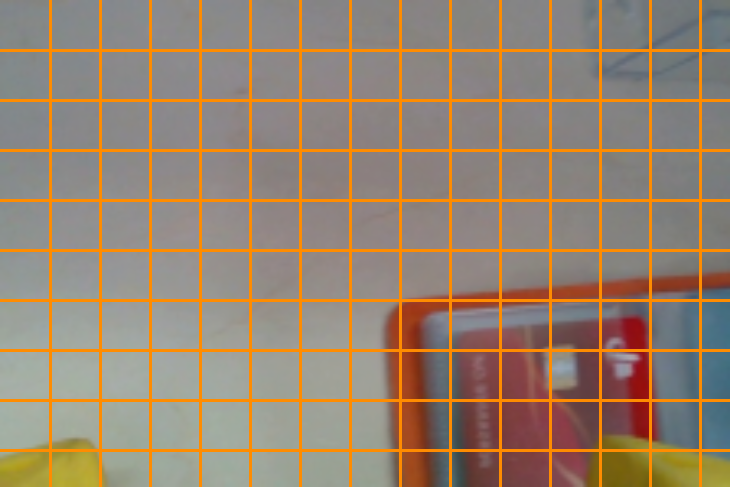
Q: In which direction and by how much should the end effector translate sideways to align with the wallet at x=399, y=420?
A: 1.4 cm to the right to line up with the wallet at x=399, y=420.
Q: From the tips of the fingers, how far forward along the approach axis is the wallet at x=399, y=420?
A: That'd be 2.7 cm.
